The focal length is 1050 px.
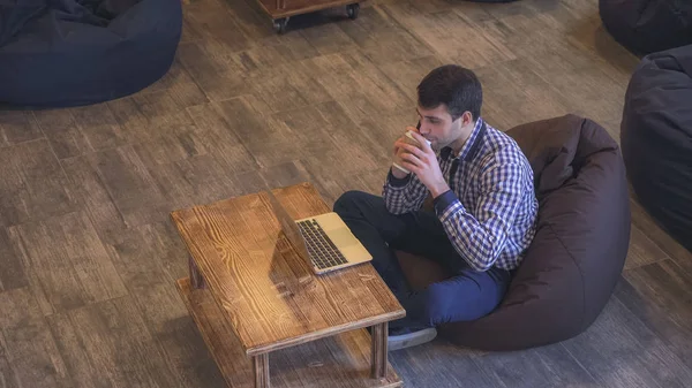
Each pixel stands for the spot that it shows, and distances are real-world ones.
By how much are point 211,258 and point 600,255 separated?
1155 mm

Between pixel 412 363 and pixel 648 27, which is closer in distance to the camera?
pixel 412 363

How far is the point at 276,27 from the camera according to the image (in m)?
4.85

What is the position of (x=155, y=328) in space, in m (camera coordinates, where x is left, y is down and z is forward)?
(0.58, 0.41, 3.16)

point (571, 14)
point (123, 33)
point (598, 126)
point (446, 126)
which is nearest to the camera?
point (446, 126)

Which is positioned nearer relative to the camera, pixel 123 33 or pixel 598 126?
pixel 598 126

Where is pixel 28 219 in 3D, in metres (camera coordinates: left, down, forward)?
(1.09, 0.09, 3.59)

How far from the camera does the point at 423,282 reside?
3.20 m

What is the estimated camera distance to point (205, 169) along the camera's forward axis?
3902 mm

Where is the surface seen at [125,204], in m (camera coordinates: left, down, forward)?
(0.78, 0.04, 3.69)

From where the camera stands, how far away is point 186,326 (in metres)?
3.18

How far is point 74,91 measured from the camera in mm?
4199

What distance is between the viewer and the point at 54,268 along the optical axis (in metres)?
3.38

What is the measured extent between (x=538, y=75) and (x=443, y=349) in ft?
6.17

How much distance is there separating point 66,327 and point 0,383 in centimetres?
28

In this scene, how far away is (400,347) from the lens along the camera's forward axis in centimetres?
306

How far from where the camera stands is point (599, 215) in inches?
124

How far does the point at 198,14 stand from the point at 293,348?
97.4 inches

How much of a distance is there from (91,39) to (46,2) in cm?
36

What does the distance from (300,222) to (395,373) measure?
50cm

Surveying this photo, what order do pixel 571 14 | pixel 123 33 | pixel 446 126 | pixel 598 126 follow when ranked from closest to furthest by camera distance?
pixel 446 126, pixel 598 126, pixel 123 33, pixel 571 14

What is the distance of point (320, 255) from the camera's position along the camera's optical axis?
282 cm

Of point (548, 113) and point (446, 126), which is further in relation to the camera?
point (548, 113)
